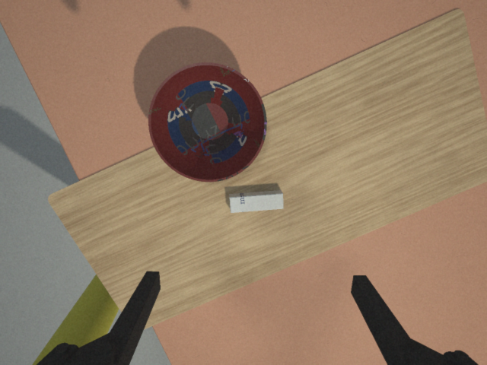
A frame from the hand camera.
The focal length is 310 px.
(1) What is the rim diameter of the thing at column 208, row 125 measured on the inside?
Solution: 0.116 metres
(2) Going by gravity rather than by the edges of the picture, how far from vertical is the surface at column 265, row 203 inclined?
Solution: 90°
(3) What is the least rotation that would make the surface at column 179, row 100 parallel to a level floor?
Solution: 53°
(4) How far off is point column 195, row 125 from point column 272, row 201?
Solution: 0.131 metres
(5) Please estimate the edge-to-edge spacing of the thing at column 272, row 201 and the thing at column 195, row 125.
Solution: 0.048 metres
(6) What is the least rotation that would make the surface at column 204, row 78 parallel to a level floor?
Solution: 55°
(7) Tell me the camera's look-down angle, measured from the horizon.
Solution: 75°
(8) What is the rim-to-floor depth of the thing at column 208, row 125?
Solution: 0.051 metres
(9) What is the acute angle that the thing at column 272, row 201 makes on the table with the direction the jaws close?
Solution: 4°
